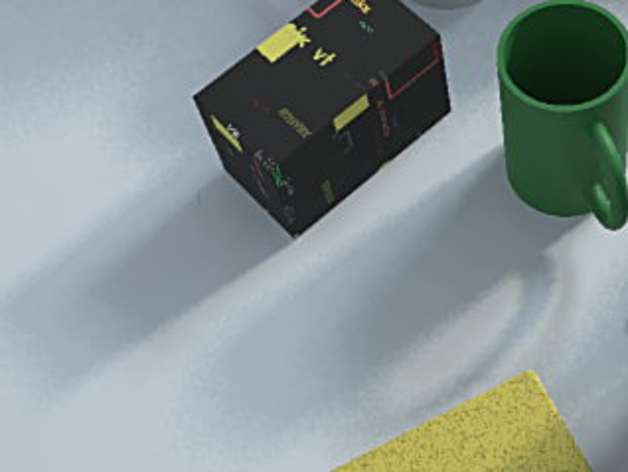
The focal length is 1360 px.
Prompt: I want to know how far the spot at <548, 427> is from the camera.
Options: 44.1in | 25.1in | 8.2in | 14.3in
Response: 25.1in

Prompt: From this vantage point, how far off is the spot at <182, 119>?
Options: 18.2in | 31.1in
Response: 31.1in

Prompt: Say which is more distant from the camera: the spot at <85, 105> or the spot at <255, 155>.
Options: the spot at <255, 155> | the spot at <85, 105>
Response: the spot at <85, 105>

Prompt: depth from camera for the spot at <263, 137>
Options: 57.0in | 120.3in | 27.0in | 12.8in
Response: 27.0in

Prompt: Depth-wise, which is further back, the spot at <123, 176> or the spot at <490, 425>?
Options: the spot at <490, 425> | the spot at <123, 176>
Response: the spot at <123, 176>

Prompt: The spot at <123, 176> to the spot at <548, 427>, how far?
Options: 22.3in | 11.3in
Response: 11.3in

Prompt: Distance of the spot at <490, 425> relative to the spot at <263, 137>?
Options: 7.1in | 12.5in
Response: 7.1in

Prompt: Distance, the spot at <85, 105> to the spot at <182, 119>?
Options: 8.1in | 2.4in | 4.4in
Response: 2.4in

